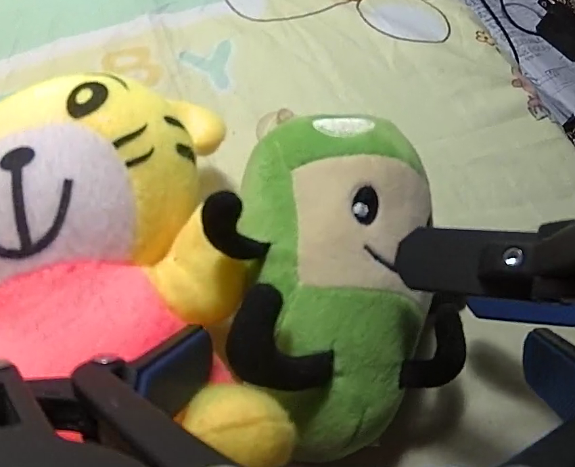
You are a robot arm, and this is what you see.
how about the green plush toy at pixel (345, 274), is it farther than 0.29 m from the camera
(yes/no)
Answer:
no
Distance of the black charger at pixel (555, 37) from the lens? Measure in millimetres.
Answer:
Somewhere near 509 mm.
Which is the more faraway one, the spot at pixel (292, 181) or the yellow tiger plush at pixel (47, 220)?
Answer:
Farther: the spot at pixel (292, 181)
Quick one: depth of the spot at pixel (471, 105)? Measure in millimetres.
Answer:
Somewhere near 289 mm.
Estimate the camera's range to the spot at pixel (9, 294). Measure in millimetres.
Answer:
About 139 mm.
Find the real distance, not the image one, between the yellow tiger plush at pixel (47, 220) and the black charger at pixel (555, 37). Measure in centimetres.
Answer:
About 58.2 cm.
